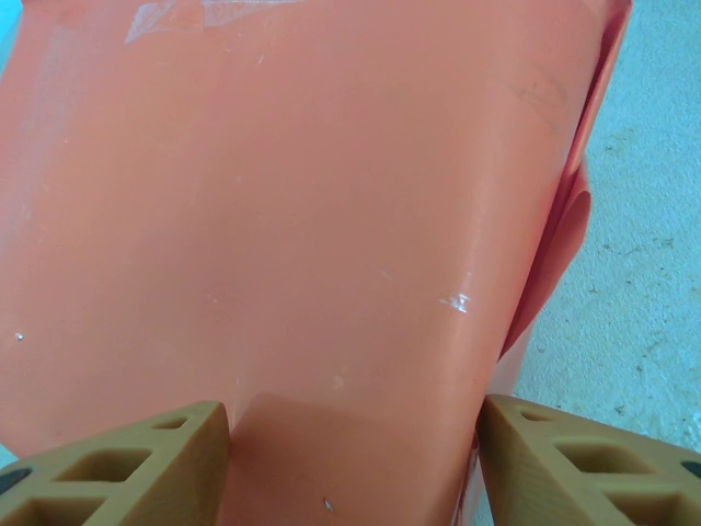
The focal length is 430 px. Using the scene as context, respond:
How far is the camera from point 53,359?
0.119 metres

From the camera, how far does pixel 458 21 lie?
0.084 metres

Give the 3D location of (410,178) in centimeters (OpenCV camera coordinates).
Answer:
(1.3, -1.6, 8.4)

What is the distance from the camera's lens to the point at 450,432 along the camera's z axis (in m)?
0.073

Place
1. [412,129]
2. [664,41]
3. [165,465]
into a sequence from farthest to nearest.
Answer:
[664,41]
[412,129]
[165,465]

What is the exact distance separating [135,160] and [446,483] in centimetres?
11.2

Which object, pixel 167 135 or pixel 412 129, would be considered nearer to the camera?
pixel 412 129

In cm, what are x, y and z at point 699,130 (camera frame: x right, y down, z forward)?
(11.2, -4.1, 13.4)

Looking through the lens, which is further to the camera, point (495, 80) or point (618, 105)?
point (618, 105)

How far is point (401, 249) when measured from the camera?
0.082 m

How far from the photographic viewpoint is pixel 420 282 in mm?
80

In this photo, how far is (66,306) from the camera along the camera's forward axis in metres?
0.120

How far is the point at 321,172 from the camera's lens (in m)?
0.093

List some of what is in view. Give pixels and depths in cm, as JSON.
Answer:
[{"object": "paper-covered box", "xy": [308, 219], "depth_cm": 9.3}]

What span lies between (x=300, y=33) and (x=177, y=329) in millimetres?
78

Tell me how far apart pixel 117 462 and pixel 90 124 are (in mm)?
104

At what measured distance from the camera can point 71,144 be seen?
13.2 centimetres

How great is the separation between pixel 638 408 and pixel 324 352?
101 mm
